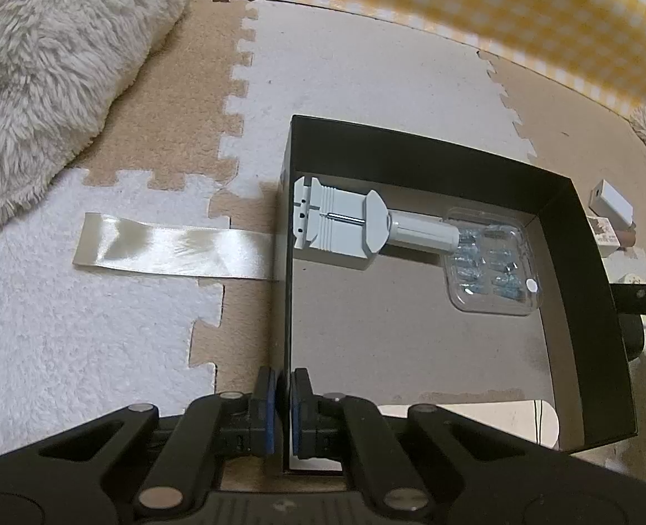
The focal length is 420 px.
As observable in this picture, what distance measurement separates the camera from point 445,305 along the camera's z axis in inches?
9.93

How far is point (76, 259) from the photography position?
0.673ft

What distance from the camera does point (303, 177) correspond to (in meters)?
0.248

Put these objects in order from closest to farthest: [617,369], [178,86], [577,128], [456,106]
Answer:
[617,369]
[178,86]
[456,106]
[577,128]

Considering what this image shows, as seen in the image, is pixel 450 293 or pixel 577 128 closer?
pixel 450 293

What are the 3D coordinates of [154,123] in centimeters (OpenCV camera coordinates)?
(-12.2, -10.5, 27.7)

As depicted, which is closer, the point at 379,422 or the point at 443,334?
the point at 379,422

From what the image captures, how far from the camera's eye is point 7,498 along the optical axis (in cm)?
4.5

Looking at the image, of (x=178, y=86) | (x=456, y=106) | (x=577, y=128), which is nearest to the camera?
(x=178, y=86)

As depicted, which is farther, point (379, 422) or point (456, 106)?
point (456, 106)

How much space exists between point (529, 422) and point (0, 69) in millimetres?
362

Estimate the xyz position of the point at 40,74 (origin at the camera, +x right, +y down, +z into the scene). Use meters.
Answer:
(-0.157, -0.110, 0.178)

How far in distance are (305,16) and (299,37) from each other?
2.03 inches

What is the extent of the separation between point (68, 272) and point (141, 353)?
68 mm

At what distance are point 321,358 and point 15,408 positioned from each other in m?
0.169

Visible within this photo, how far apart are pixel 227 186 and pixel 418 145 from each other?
0.123m

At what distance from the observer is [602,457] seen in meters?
0.223

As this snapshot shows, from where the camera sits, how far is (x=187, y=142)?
0.274 metres

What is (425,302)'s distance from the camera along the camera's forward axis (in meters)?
0.250

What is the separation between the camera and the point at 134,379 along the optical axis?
0.622 feet

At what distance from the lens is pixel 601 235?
307mm

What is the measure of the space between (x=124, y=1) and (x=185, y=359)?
23.4 centimetres

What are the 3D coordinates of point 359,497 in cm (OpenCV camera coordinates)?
(0.7, 3.8, 6.0)
